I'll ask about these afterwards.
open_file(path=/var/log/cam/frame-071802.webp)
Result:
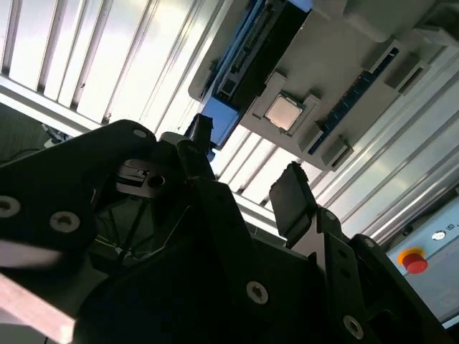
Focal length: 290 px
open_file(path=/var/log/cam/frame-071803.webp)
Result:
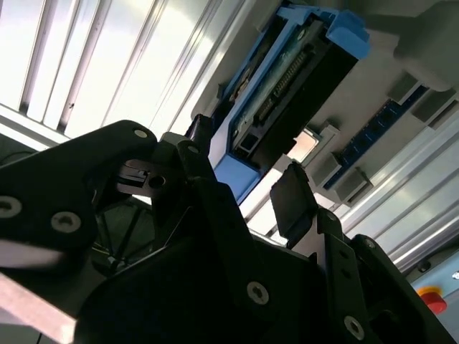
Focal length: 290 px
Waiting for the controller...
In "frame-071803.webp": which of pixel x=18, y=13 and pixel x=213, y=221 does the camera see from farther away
Pixel x=18, y=13 is further away.
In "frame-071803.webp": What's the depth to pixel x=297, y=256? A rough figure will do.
It's about 9 cm away.
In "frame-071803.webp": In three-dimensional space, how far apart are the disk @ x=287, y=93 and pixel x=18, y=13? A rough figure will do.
About 27 cm, straight-line.
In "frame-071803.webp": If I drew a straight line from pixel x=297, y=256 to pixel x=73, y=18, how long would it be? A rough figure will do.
Estimated: 28 cm.
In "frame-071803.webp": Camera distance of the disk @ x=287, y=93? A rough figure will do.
I'd say 12 cm.
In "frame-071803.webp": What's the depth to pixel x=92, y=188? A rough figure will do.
8 cm, roughly.
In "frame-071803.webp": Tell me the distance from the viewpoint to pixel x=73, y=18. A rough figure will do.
Approximately 25 cm.
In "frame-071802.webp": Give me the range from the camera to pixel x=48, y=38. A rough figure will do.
Somewhere near 31 cm.
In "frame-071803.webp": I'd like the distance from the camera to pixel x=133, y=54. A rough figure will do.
27 cm, roughly.
